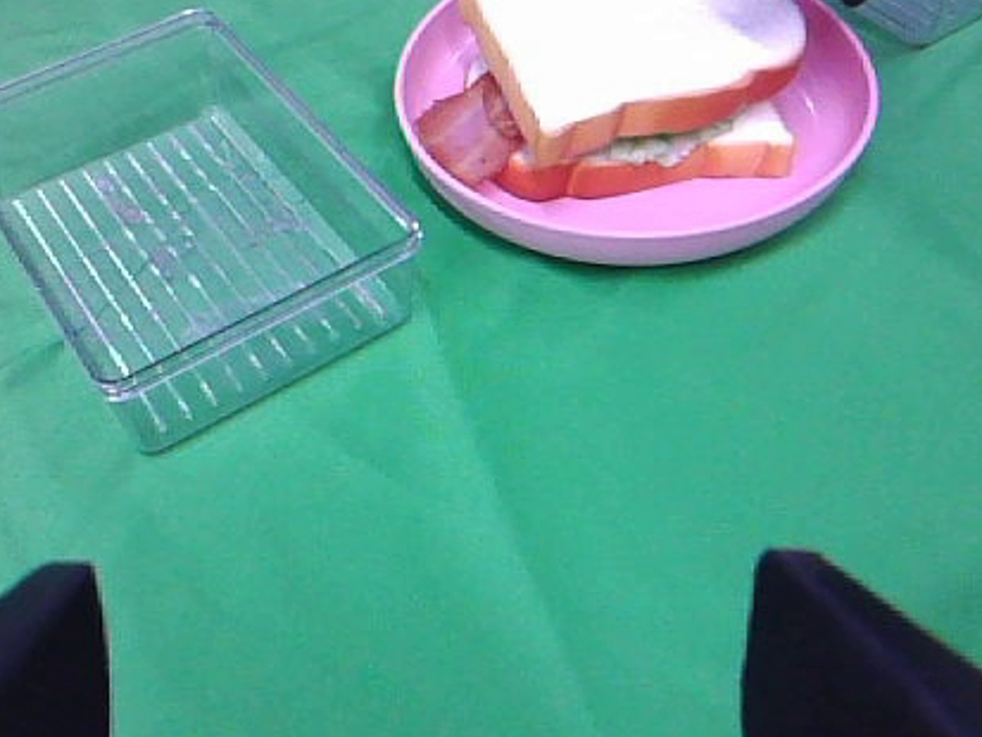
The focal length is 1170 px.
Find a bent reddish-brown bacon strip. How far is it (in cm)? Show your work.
Position in the image: (469, 134)
Opposite edges: (433, 156), (509, 112)
Size in pixels = sqrt((509 - 433)**2 + (156 - 112)**2) = 88 px
Actual size ~ 3.8 cm
Depth = focal length * actual size / size in pixels = 1170 * 3.8 / 88 = 50.5 cm
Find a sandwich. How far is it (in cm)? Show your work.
Position in the image: (628, 72)
Opposite edges: (462, 90), (804, 49)
Size in pixels = sqrt((804 - 462)**2 + (90 - 49)**2) = 344 px
Actual size ~ 14.6 cm
Depth = focal length * actual size / size in pixels = 1170 * 14.6 / 344 = 49.7 cm
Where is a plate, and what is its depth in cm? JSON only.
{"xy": [702, 217], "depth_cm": 50.0}
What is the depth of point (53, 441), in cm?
45.0
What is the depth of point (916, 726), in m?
0.09
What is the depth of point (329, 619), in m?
0.39
